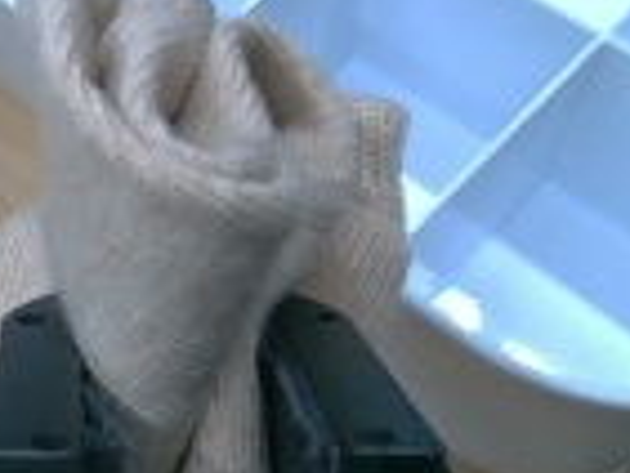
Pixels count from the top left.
depth at the point at 417,185: 0.263 m
true distance the point at 247,457 to the point at 140,323: 0.017 m
3D distance between the point at 332,457 and the point at 172,336: 0.016 m
